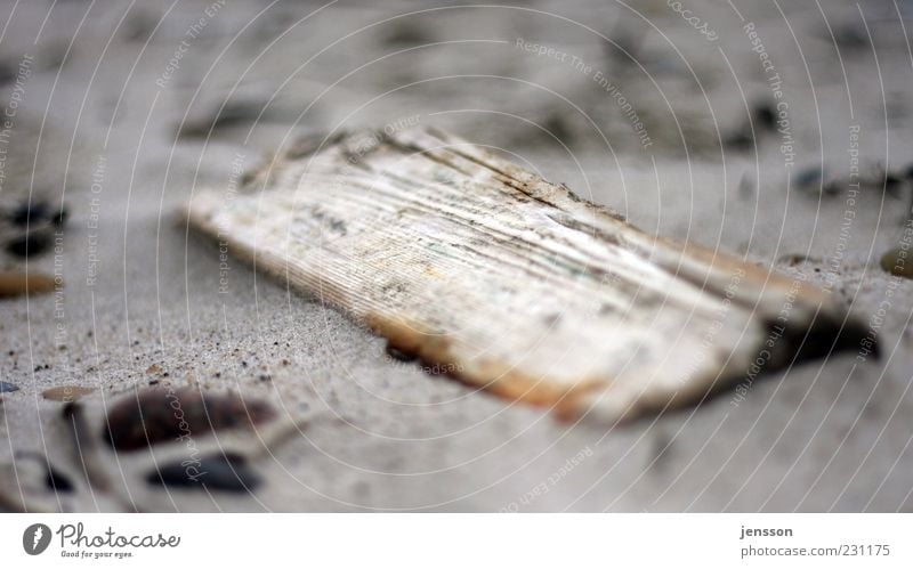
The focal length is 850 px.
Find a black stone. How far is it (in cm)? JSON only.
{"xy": [208, 474], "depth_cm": 14.9}
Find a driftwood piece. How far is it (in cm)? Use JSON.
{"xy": [511, 275], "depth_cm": 14.8}
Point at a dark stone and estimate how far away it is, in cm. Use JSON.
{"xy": [177, 415], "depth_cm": 14.8}
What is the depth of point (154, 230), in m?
0.154
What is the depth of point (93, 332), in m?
0.152
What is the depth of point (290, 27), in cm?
15.8
